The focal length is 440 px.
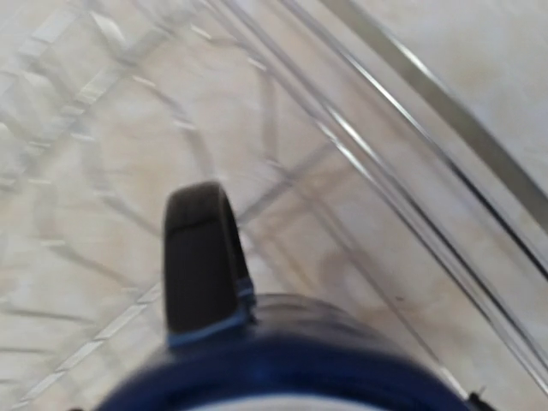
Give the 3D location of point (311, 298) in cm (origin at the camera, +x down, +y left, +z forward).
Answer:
(4.6, -2.0, 21.2)

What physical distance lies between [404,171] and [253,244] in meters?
0.085

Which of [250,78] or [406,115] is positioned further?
[250,78]

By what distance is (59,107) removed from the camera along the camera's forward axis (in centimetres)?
26.5

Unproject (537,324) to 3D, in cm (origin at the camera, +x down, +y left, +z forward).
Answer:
(5.7, -12.9, 18.7)

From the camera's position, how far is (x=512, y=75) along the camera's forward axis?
210mm

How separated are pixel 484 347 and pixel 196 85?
20.7 cm

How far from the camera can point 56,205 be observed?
252 millimetres

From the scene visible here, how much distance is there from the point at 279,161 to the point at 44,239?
0.152 m

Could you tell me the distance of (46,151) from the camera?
0.856ft

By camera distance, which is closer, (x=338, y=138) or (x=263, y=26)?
(x=338, y=138)

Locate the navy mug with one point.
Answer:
(282,360)

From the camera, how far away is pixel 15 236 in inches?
10.06

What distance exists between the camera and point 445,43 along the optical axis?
0.220 metres

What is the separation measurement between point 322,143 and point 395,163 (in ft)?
0.127

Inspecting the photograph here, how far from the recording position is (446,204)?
0.678ft

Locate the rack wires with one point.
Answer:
[405, 113]

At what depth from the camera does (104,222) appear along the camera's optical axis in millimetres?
243

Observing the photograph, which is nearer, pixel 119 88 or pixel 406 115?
pixel 406 115
